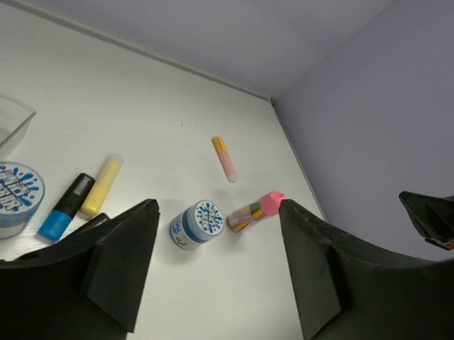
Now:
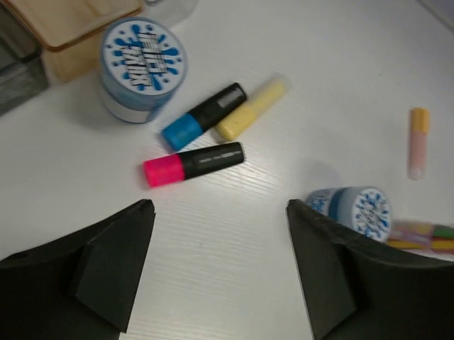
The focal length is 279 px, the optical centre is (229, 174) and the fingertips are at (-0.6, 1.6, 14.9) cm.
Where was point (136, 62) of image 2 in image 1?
[4, 194]
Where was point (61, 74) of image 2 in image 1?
out of view
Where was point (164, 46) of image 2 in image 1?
[19, 175]
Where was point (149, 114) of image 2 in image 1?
[24, 224]
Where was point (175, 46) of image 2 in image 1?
[28, 171]
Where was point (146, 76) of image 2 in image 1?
[15, 200]
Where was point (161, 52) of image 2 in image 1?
[19, 180]
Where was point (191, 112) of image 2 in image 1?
[56, 207]
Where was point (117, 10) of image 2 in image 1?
out of view
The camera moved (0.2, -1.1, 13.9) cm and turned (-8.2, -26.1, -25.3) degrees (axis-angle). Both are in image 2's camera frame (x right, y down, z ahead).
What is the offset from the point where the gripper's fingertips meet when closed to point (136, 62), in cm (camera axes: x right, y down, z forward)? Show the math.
Match in image 1: (4, 194)
Lens distortion: too large to triangulate
Depth by eye ≈ 20.0 cm
Right of the camera = (x - centre x) × depth / focal length = (136 - 229) × 20.0 / 279 = -6.7 cm
Down from the camera = (y - centre y) × depth / focal length = (62 - 174) × 20.0 / 279 = -8.0 cm
Offset = (right, down, depth) - fingertips = (-6.7, -8.0, 20.0) - (-0.6, 1.6, 14.9) = (-6.1, -9.6, 5.1) cm
Between the fingers? no
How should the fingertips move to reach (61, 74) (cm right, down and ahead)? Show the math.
Match in image 1: out of view, so can't triangulate
Depth by eye ≈ 22.5 cm
Right of the camera ≈ -13.7 cm
Down from the camera ≈ -8.1 cm
Offset = (right, down, depth) - fingertips = (-13.7, -8.1, 22.5) - (-0.6, 1.6, 14.9) = (-13.1, -9.7, 7.6) cm
Between the fingers? no
